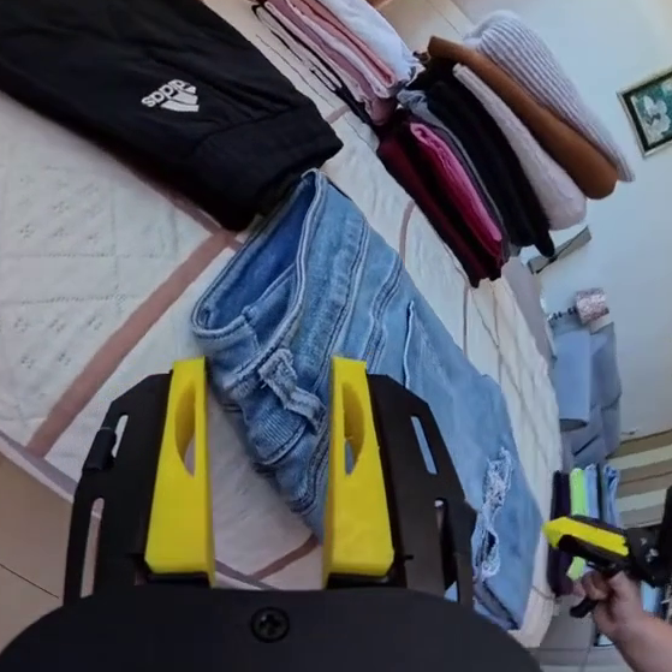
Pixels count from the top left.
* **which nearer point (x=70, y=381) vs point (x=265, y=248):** Point (x=70, y=381).
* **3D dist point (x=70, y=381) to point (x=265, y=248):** 164 mm.
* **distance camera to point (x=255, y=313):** 187 mm.
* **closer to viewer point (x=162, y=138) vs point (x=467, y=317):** Point (x=162, y=138).
